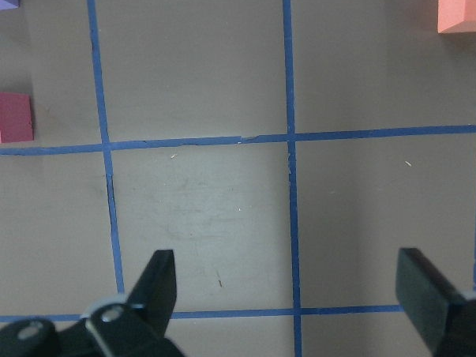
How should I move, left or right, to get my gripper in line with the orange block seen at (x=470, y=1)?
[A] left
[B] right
B

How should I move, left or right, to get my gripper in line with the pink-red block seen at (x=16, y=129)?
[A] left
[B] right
A

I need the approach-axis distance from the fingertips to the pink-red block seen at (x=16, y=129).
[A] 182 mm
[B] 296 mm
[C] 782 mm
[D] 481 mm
B

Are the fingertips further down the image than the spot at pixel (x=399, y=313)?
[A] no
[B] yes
A

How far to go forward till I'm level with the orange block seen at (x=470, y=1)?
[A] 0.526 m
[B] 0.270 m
B

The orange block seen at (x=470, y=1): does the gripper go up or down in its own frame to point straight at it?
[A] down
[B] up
B

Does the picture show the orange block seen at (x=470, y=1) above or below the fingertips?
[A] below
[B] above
B

